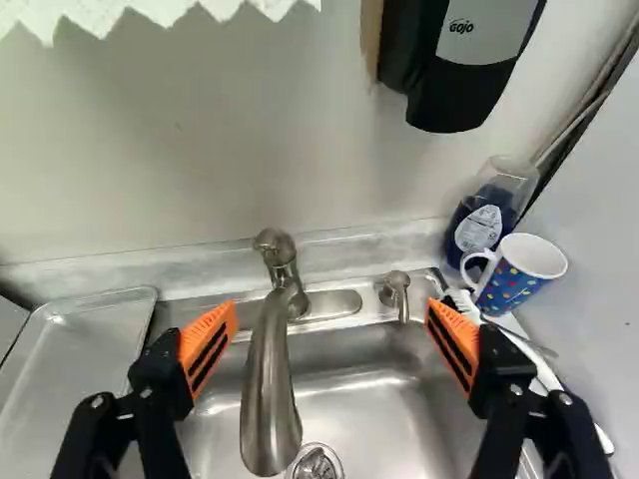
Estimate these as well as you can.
drain strainer pixel: (x=317, y=465)
point (x=90, y=161) depth value: 30.4 centimeters
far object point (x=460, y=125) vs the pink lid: Not in the image
farther from viewpoint point (x=394, y=94) vs point (x=472, y=332): Point (x=394, y=94)
